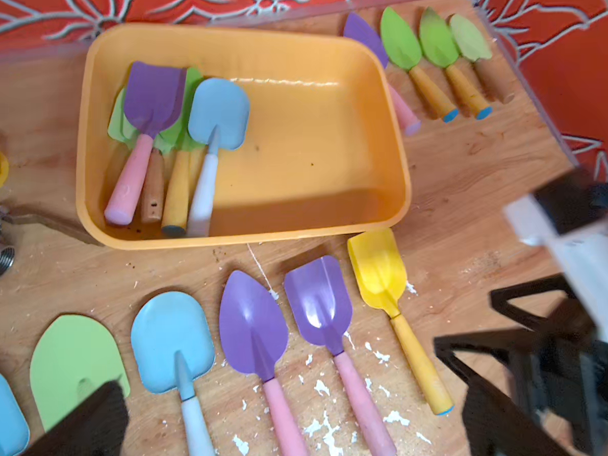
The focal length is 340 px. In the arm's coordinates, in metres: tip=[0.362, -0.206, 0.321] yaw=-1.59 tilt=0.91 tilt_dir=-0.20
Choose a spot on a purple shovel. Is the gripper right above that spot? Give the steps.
Purple shovel: pixel (319, 297)
Where the gripper would land: (229, 375)
Error right in the picture ≈ 0.094 m
Error up in the picture ≈ 0.075 m
Picture right, in the arm's axes = (cos(yaw), sin(yaw)) = (cos(-1.59), sin(-1.59)) = (-0.019, -1.000)
Picture up, in the arm's axes = (-sin(yaw), cos(yaw)) = (1.000, -0.019)
Move = error right × picture right + error up × picture up = 0.094 × (-0.019, -1.000) + 0.075 × (1.000, -0.019) = (0.073, -0.095) m
Target = tip + move = (0.362, -0.206) + (0.073, -0.095) = (0.435, -0.301) m
Length of the move = √(0.073² + (-0.095)²) = 0.120 m
Lined up (within 0.02 m)? 0.120 ≥ 0.02, so no
